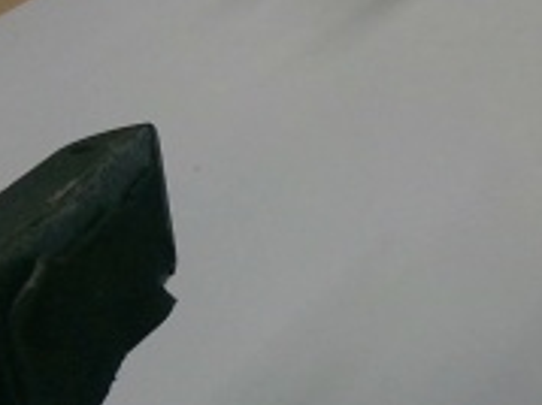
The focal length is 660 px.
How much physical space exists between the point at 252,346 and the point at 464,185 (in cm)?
7.7

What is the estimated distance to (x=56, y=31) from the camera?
0.384 metres

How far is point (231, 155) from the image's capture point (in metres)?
0.246

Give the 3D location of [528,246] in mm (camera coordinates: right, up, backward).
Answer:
(69, -12, -169)

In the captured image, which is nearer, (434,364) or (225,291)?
(434,364)

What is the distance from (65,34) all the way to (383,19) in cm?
18.2

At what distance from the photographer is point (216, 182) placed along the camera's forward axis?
237 mm

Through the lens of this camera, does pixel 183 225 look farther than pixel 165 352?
Yes

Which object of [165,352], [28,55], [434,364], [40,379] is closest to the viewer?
[40,379]

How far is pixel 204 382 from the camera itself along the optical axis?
0.587 ft

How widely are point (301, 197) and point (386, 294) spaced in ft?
0.172

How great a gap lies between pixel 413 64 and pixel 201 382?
0.140 metres

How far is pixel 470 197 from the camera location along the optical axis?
189 millimetres

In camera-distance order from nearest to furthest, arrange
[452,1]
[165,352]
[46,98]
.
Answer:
[165,352]
[452,1]
[46,98]

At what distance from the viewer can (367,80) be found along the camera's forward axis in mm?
250

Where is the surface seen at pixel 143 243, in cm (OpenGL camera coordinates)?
(-1.6, -0.5, -9.2)

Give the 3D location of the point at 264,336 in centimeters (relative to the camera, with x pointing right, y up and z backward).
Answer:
(-0.1, -3.6, -18.2)

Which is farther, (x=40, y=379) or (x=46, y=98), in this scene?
(x=46, y=98)

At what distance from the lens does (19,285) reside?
0.237ft

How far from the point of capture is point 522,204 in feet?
0.589

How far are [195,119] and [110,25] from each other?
123mm

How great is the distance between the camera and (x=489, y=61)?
23.2 cm

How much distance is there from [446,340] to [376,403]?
23 millimetres
